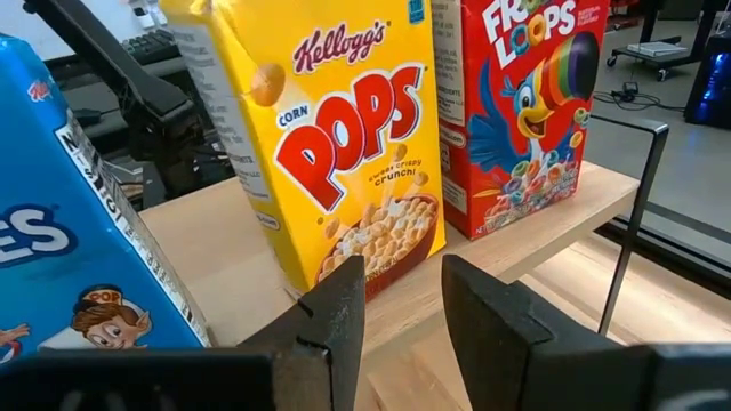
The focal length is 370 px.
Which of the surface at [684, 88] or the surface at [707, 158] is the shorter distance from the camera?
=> surface at [707, 158]
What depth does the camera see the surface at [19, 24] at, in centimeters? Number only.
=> 235.2
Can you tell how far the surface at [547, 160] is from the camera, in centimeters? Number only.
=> 17.9
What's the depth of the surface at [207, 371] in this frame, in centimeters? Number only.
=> 3.4
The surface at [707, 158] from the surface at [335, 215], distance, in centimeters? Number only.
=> 269.7
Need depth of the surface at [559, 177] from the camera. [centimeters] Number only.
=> 18.9
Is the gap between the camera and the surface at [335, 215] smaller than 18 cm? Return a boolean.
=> True
